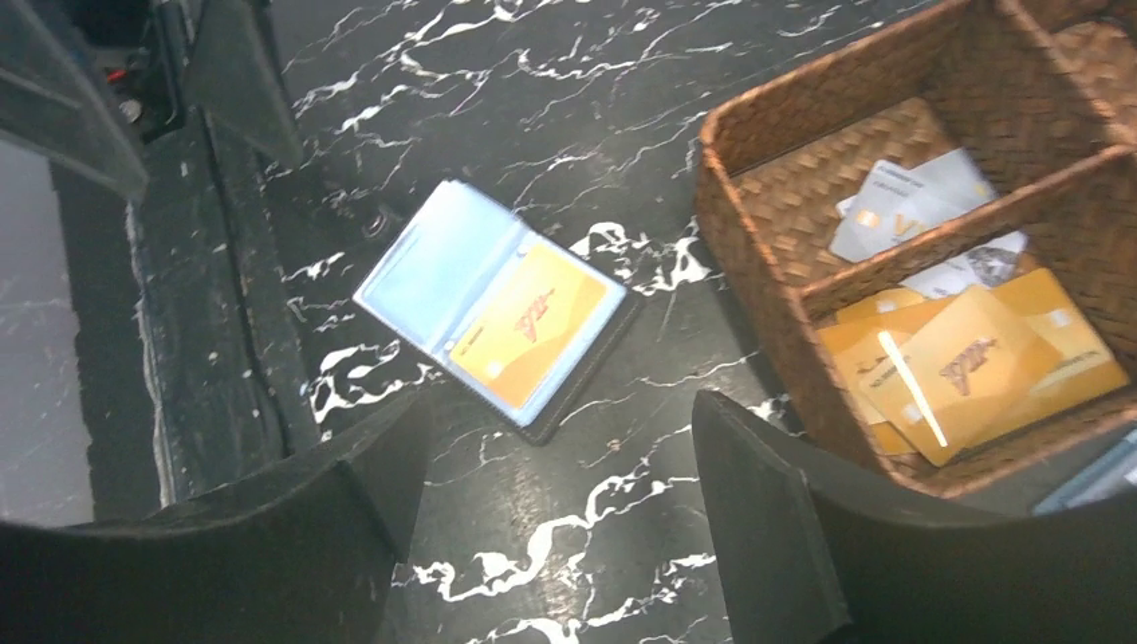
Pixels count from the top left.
Estimate the distance that separates the card holder at pixel (487,295) and the basket at pixel (958,79).
280 millimeters
Can u tell how long the orange-gold credit card at pixel (515,341) is
86 millimeters
Could a parallel gripper set to 130 millimeters close around the orange-gold credit card at pixel (515,341)? Return a boolean.
true
